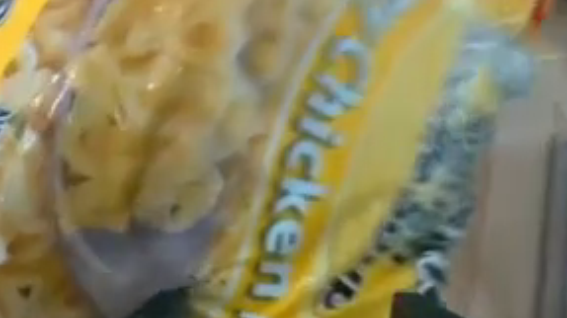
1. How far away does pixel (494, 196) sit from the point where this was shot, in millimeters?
approximately 226 mm
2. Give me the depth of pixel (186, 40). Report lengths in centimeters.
approximately 9.0 cm
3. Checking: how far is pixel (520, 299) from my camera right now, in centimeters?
approximately 21.7 cm
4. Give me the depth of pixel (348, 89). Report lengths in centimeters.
approximately 10.6 cm
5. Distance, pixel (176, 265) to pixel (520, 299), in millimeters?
approximately 159 mm
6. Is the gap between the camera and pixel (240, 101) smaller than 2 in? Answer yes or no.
no
